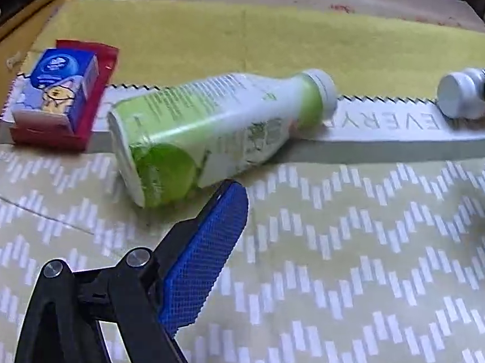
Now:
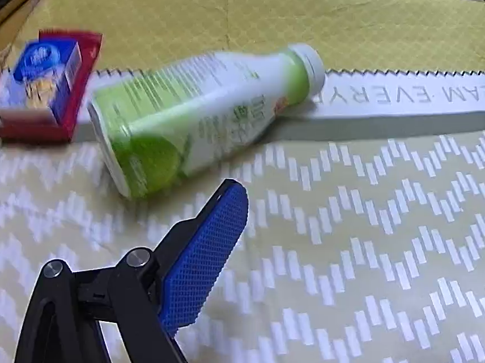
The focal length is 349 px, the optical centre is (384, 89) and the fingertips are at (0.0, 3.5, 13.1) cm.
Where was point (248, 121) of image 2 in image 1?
[263, 140]
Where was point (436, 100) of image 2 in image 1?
[444, 128]
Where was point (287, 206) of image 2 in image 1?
[299, 224]
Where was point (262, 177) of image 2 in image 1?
[274, 195]
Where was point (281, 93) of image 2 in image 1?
[296, 115]
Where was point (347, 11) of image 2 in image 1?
[358, 39]
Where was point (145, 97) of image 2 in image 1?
[167, 111]
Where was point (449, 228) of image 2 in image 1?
[455, 249]
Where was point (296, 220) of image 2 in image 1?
[307, 237]
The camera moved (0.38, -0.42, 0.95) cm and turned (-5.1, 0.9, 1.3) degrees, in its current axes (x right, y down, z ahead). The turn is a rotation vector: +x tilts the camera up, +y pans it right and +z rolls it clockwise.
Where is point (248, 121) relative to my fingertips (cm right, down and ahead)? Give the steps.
Same point in image 1: (263, 140)
Lens distortion: too large to triangulate
Depth ~ 18.5 cm
Right of the camera ~ -7.7 cm
Down from the camera ~ 1.8 cm
Offset = (right, down, depth) - fingertips = (-7.7, 1.8, 18.5) - (0.0, 3.5, 13.1) = (-7.7, -1.7, 5.4) cm
Between the fingers? no
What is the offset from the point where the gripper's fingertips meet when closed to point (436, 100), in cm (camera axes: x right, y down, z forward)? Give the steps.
Same point in image 1: (444, 128)
Lens distortion: small
With the camera's turn undone = (444, 128) rotated by (5.1, -0.9, -1.3) degrees = (439, 95)
Parallax in y = 95 - 100 = -5 px, too small to triangulate
Depth ~ 29.3 cm
Right of the camera = (x - centre x) * depth / focal length = (436 - 384) * 29.3 / 349 = 4.4 cm
Down from the camera = (y - centre y) * depth / focal length = (100 - 89) * 29.3 / 349 = 0.9 cm
Offset = (right, down, depth) - fingertips = (4.4, 0.9, 29.3) - (0.0, 3.5, 13.1) = (4.4, -2.6, 16.2) cm
Between the fingers? no
